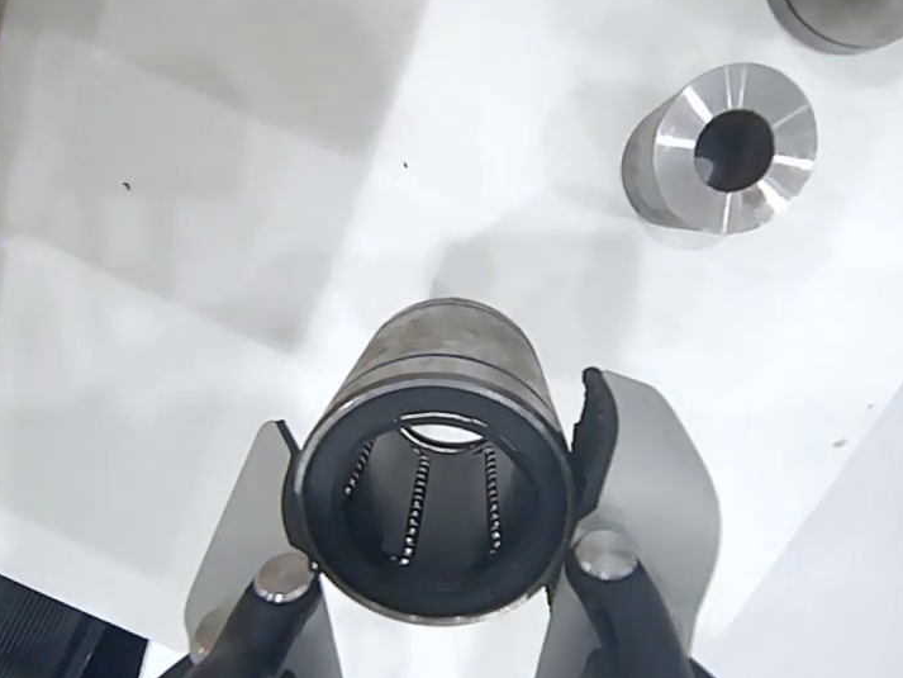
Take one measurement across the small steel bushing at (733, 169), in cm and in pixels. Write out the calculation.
Physical span ~ 3.7 cm
Opposite edges: (676, 95), (771, 219)
Span in pixels = sqrt((771 - 676)**2 + (219 - 95)**2) = 156 px
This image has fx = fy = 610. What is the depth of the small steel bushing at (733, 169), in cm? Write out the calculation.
Distance from the camera = focal length * physical span / span in pixels = 610 * 3.7 / 156 = 14.5 cm
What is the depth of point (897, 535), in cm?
82.7
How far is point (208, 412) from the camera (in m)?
0.235
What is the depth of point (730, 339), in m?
0.200
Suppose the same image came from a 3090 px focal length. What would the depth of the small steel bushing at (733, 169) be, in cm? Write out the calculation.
Distance from the camera = focal length * physical span / span in pixels = 3090 * 3.7 / 156 = 73.3 cm
